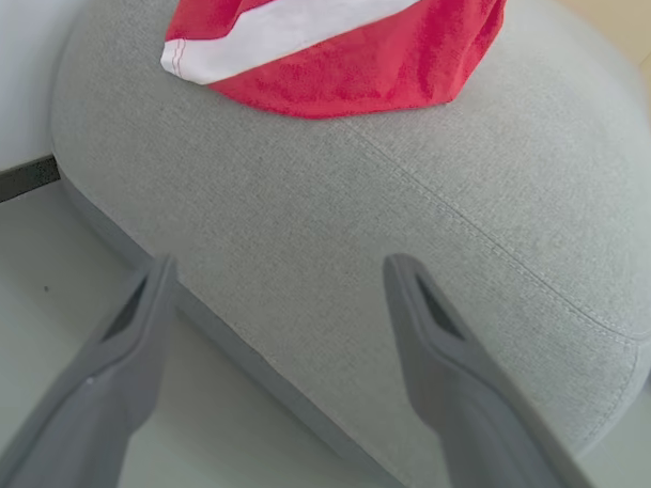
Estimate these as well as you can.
What's the distance to the striped red garment at column 357, row 8 from the camera position (mm)? Leave out the unit.
364
What is the true 3D distance from the spot at column 577, row 252 to the striped red garment at column 357, row 8 (mm)? Leave out the unit.
240
Looking at this photo, what's the depth of the spot at column 577, row 123 (mm)? Leave out the unit.
523
I'd like the distance from the camera to the spot at column 101, row 40. Use mm. Leave out the unit.
438
